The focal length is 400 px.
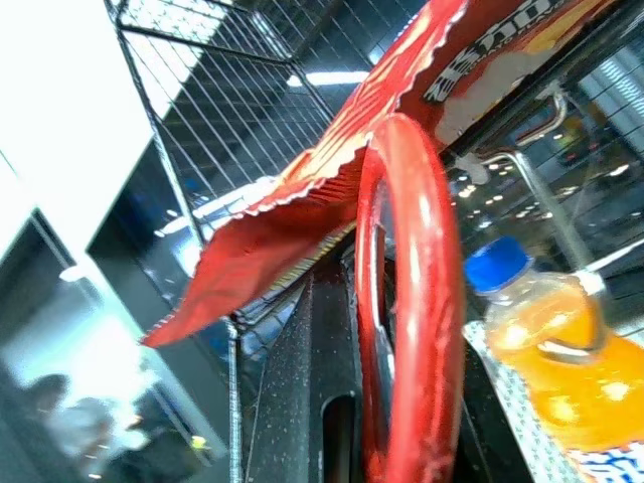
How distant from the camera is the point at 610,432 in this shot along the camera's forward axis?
0.519 ft

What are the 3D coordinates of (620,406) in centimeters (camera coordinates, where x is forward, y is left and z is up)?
(15.7, -12.0, -6.6)

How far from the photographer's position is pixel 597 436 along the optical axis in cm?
16.1

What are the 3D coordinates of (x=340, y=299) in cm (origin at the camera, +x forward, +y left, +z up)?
(7.1, -0.3, -1.0)

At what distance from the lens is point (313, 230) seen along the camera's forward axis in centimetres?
8.0

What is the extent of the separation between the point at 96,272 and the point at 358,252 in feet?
3.76

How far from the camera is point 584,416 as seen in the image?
0.16 m

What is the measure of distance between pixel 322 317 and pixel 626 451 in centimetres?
16.6

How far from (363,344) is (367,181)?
26 mm

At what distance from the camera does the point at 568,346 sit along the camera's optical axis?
6.58 inches

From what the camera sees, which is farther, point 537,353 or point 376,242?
point 537,353

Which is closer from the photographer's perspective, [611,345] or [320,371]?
[320,371]

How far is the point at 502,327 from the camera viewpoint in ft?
0.61

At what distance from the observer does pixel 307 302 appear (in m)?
0.07

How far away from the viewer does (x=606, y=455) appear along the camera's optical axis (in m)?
0.16

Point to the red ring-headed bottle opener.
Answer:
[403,302]
